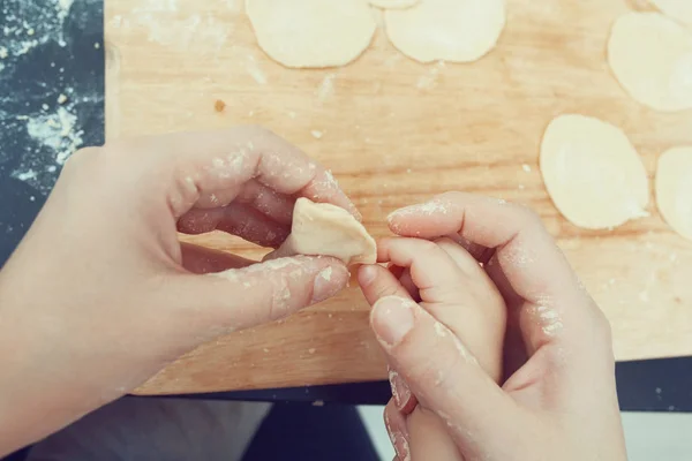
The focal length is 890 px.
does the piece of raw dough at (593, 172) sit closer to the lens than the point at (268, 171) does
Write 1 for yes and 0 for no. 0
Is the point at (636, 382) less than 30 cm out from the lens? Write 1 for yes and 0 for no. 0
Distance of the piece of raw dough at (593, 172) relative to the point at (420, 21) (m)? 0.135
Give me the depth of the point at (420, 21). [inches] 20.5
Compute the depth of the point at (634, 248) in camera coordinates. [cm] 51.1
